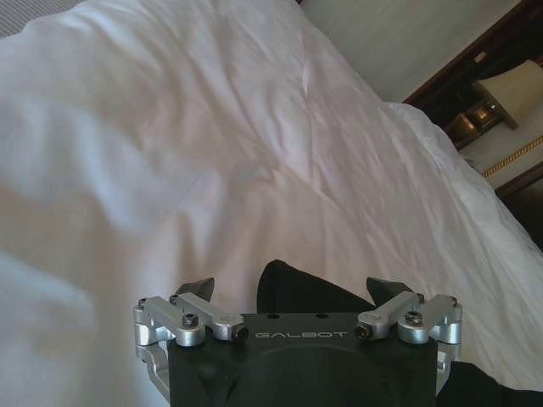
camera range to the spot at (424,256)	58.4 centimeters.
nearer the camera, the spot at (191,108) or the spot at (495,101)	The spot at (191,108).
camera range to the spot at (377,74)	343.2 centimeters.
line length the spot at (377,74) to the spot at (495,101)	146.6 centimeters.
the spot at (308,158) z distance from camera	42.5 centimeters.
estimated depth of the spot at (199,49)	41.4 centimeters.
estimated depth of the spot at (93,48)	26.3 centimeters.
